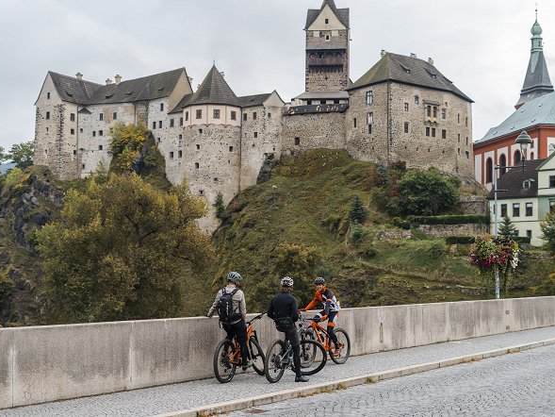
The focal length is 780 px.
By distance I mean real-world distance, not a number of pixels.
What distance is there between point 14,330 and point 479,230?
65.9 metres

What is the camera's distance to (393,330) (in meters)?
21.4

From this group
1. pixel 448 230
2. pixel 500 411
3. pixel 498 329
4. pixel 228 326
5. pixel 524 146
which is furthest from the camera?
pixel 448 230

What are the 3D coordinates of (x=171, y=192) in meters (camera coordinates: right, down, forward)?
(-8.41, -1.24, 62.13)

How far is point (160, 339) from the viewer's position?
14617 mm

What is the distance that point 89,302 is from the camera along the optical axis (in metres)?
56.2

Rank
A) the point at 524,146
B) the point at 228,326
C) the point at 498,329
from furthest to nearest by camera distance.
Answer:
the point at 524,146 → the point at 498,329 → the point at 228,326

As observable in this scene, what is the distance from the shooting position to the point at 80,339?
43.0ft

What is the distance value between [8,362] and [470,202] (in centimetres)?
7147

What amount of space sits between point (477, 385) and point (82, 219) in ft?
160

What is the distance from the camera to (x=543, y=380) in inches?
603

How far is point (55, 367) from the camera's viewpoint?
12.7 meters

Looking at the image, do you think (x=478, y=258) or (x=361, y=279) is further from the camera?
(x=361, y=279)

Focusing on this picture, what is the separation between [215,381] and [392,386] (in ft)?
11.3

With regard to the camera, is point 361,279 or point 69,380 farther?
point 361,279

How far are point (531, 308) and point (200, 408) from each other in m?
20.6

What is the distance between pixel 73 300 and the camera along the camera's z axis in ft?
184

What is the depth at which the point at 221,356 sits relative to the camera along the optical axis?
15043 millimetres

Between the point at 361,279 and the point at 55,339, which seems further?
the point at 361,279

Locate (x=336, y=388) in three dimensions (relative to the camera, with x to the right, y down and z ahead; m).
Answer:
(1.11, 3.37, 14.64)

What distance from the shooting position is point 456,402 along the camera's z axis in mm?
12862

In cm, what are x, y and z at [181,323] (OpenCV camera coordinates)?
(-185, 221, 1505)

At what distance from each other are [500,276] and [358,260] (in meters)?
14.5
